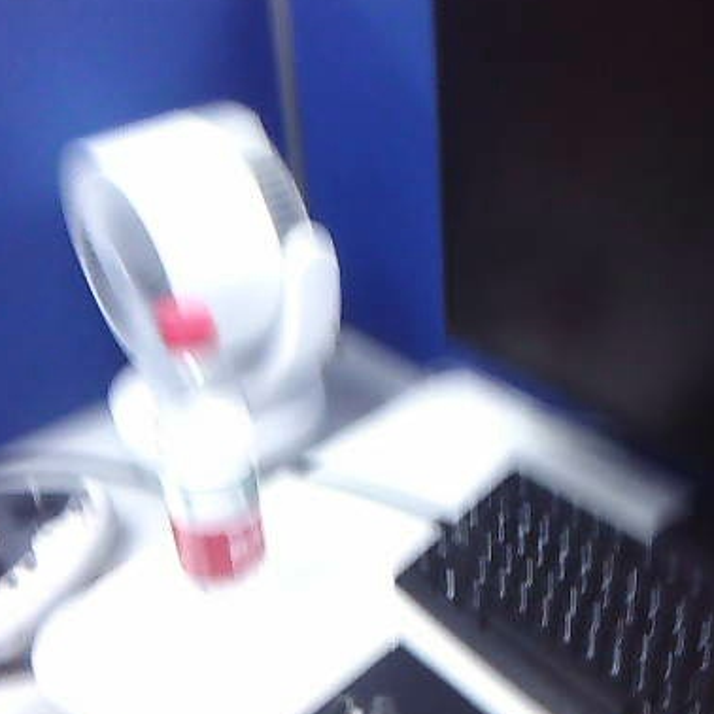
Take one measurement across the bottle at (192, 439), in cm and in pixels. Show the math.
True size ≈ 5.7 cm
Endpoints: (159, 443), (252, 434)
Size in pixels = √((252 - 159)² + (443 - 434)²) = 93 px
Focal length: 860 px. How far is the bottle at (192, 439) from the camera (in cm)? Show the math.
Depth = focal length × true size / size in pixels = 860 × 5.7 / 93 = 52.7 cm
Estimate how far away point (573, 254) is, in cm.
53.3
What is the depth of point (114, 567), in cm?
71.2
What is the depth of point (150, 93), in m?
0.781
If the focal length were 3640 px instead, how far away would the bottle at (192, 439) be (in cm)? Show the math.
Depth = focal length × true size / size in pixels = 3640 × 5.7 / 93 = 223.1 cm
